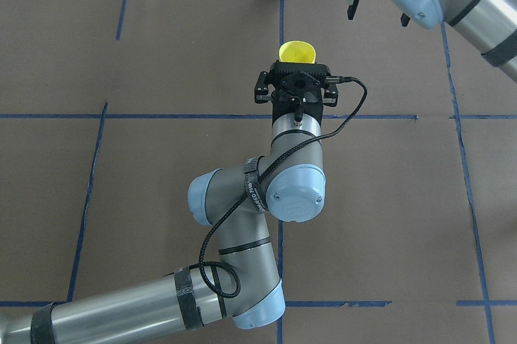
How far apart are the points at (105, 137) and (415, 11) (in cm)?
71.1
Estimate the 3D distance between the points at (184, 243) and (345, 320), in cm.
34.6
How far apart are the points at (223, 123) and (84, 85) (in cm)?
34.8
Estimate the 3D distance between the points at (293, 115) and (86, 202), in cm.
51.9
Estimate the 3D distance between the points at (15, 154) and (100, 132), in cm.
18.0
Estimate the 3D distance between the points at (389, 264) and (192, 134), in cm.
50.1
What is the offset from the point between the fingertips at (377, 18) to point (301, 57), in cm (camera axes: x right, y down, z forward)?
-12.4, 5.1, 4.5
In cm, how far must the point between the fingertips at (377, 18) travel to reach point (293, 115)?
23.4
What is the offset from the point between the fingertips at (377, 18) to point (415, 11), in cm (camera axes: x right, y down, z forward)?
-0.7, 7.4, -22.3
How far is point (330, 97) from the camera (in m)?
0.667
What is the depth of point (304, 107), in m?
0.580
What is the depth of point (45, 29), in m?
0.979
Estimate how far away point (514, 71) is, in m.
0.434
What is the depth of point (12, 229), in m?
0.800
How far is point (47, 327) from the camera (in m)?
0.470
